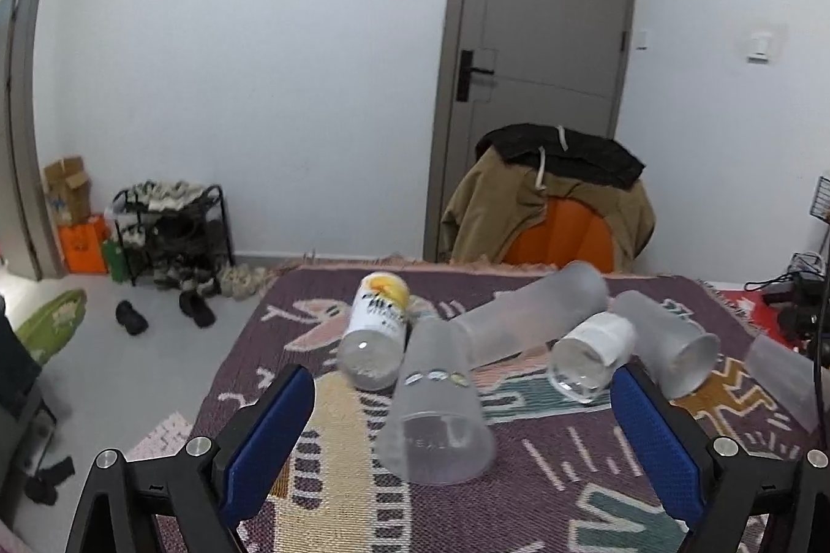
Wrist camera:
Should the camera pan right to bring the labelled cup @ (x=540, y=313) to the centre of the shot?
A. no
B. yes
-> B. yes
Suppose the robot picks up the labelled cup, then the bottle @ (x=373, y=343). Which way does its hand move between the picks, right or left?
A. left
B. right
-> A. left
